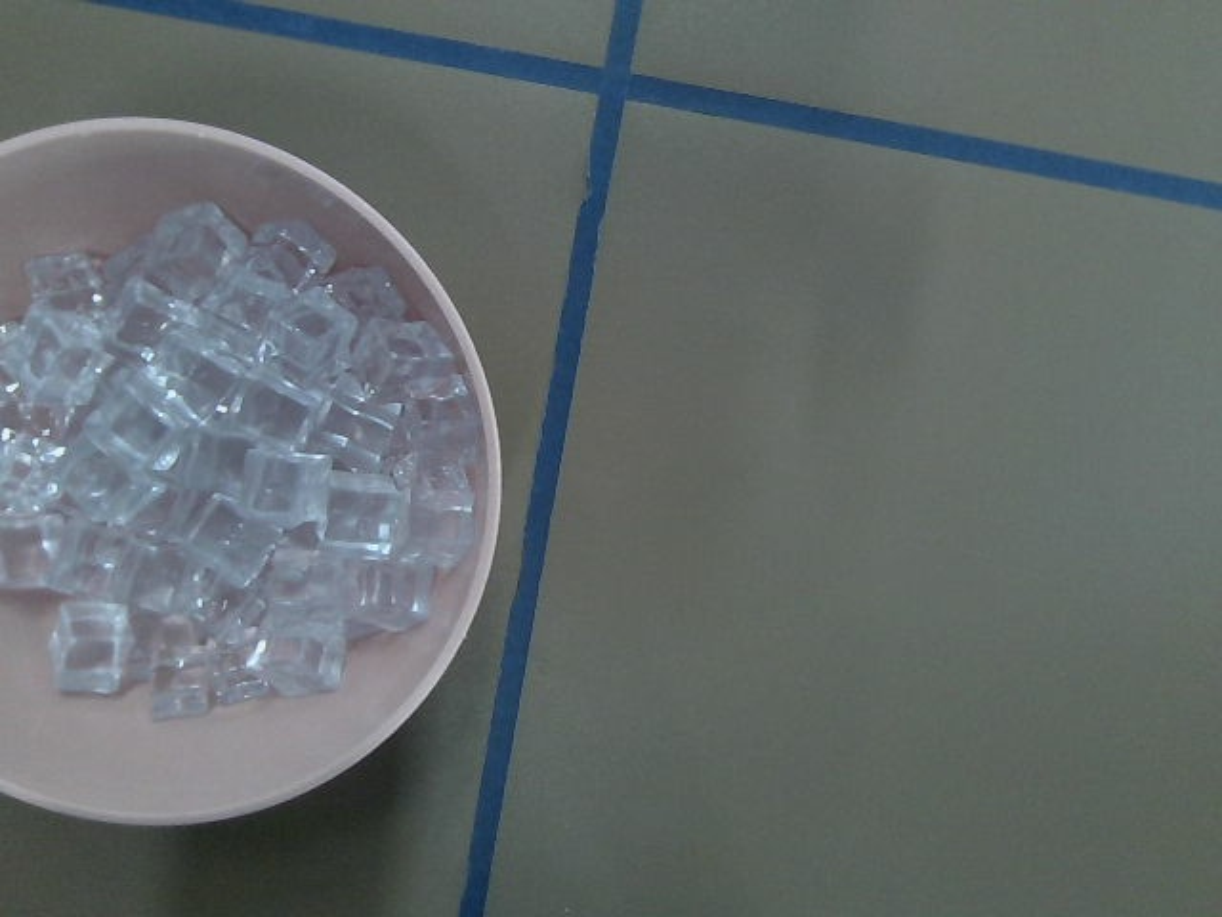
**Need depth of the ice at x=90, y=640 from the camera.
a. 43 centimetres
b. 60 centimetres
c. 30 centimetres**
c

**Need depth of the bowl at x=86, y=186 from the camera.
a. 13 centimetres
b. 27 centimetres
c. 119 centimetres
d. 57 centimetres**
b

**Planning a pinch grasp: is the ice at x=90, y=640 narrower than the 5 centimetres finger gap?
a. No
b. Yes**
b

